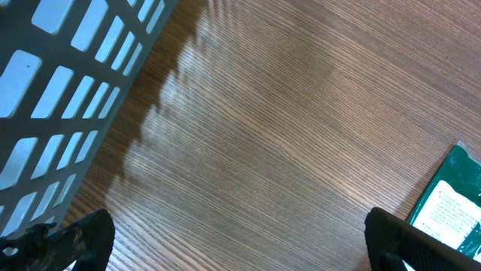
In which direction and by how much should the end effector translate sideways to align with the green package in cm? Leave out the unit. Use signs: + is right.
+20.0
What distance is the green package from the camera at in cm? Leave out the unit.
23.6
